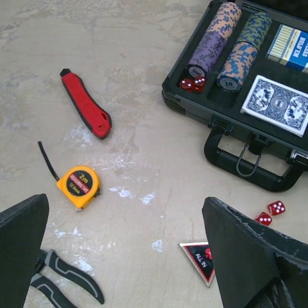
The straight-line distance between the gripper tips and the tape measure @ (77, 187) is 28 cm.
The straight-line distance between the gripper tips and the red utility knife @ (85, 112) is 33 cm.
